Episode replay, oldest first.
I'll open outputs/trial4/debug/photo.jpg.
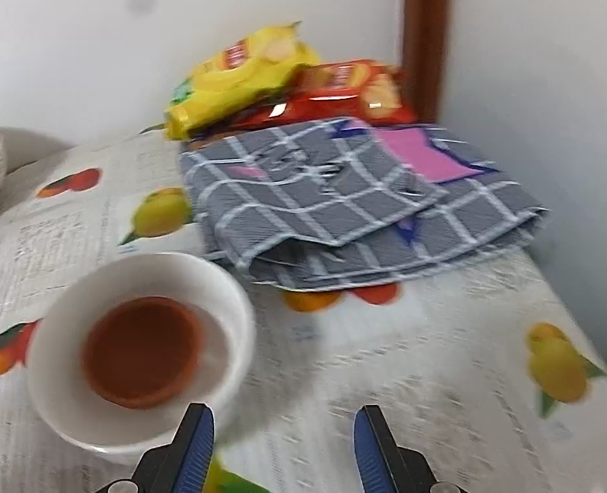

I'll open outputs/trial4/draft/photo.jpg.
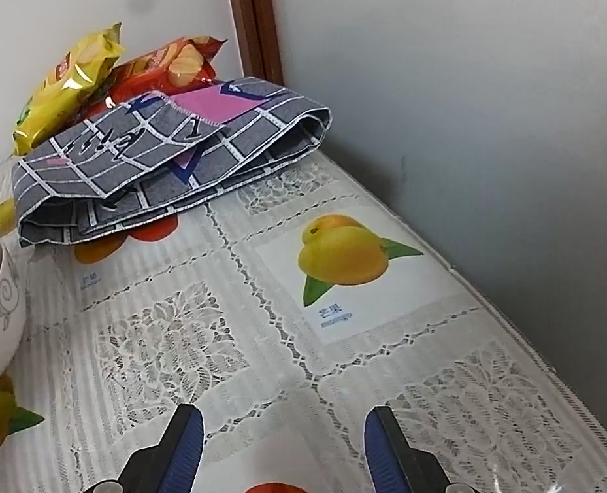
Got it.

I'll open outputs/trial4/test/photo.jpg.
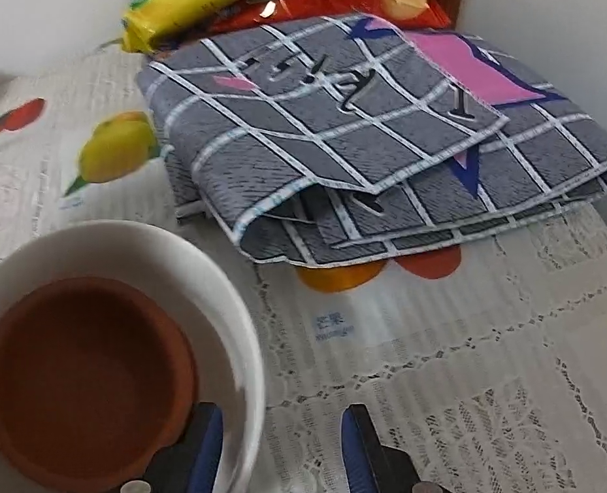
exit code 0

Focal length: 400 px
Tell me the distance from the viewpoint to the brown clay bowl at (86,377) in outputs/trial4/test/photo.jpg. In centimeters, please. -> Roughly 11.4 cm.
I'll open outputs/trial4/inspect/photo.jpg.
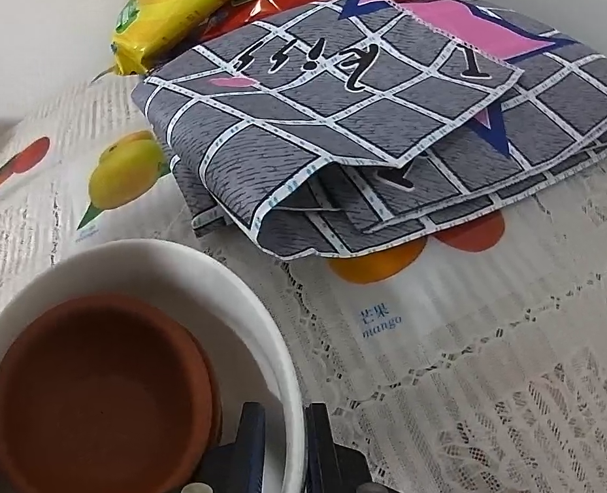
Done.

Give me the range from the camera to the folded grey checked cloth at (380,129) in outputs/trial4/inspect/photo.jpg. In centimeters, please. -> 16.9 cm, roughly.
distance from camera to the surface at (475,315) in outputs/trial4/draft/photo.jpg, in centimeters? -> It's about 20.1 cm away.
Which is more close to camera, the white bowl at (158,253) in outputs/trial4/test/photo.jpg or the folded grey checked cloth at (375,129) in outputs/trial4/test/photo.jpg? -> The nearer one is the white bowl.
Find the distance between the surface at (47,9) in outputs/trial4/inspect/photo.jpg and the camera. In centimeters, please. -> Somewhere near 31.6 cm.
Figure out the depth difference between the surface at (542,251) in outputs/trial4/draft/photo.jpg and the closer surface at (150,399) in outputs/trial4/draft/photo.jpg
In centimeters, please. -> That's about 12.5 cm.
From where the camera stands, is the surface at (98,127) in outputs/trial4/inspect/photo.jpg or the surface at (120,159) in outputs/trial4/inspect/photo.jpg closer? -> It's the surface at (120,159) in outputs/trial4/inspect/photo.jpg.
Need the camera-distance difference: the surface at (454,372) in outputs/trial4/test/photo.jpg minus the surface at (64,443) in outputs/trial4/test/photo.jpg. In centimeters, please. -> The surface at (454,372) in outputs/trial4/test/photo.jpg sits 5.8 cm further back.
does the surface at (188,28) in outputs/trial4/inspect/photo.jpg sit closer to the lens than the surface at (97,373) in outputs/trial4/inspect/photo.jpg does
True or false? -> false
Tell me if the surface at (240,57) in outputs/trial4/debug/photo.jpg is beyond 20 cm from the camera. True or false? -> true
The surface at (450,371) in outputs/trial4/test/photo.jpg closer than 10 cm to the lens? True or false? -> false
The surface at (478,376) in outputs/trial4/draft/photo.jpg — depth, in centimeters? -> Roughly 17.2 cm from the viewpoint.
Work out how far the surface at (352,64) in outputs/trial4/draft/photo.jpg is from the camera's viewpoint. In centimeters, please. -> Estimated at 45.0 cm.
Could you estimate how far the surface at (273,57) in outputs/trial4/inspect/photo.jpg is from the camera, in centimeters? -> 21.6 cm, roughly.
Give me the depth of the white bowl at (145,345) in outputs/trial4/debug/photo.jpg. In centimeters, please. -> Approximately 20.3 cm.
